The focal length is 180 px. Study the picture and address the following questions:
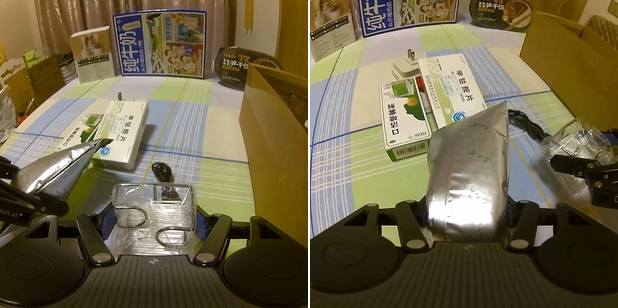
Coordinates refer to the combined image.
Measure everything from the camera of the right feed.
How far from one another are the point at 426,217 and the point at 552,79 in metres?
0.335

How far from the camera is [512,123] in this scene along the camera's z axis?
0.828 feet

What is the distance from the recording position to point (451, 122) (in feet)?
0.689

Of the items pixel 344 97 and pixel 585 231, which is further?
pixel 344 97

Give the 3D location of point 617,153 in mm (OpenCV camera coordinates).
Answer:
(169, 1, 140)

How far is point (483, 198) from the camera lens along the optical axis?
0.108 meters

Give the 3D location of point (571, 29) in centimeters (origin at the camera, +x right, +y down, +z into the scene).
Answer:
(27.4, -31.8, 30.2)

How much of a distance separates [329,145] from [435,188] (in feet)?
0.644

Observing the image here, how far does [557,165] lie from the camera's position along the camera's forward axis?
157 millimetres

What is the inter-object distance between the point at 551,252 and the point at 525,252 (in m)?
0.010

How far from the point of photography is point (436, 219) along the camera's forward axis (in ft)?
0.344

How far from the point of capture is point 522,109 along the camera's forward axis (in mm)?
272

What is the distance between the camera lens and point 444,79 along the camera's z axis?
0.725 ft

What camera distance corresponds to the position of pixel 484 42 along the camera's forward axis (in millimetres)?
376

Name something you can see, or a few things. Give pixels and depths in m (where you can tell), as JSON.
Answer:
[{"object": "coiled black cable", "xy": [528, 123]}, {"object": "pack", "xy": [570, 140], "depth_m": 0.164}, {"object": "white plug charger", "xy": [405, 66], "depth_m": 0.251}, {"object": "silver foil pouch", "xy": [471, 161], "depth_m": 0.119}]

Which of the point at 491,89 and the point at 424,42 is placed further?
the point at 424,42

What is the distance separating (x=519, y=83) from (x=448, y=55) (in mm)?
149
